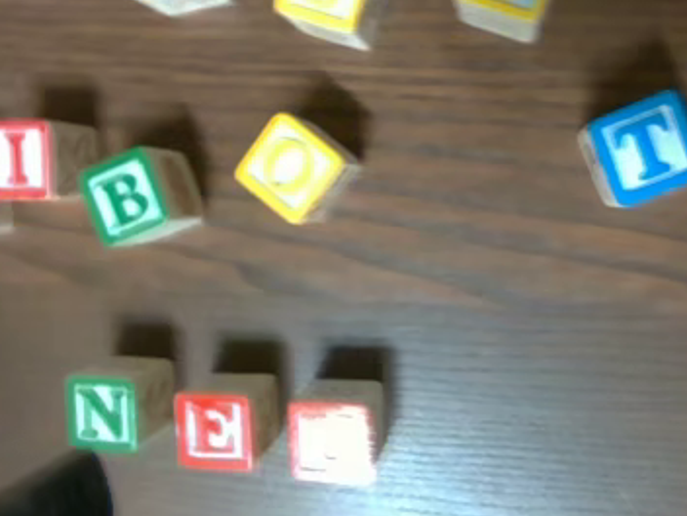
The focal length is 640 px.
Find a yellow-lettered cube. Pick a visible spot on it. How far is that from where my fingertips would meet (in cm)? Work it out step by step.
Where the fingertips would meet: pixel (412, 495), depth: about 9.5 cm
Yellow-lettered cube: pixel (295, 169), depth: about 22.5 cm
Ahead = object depth - fingertip depth = 22.5 - 9.5 = 13.0 cm
Right of the fingertips: about -4.2 cm
Down from the fingertips: about -6.8 cm
Distance = sqrt(ahead^2 + right^2 + down^2) = sqrt(13.0^2 + (-4.2)^2 + (-6.8)^2) = 15.3 cm
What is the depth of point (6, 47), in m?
0.270
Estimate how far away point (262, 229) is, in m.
0.261
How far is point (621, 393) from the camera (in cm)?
24.5
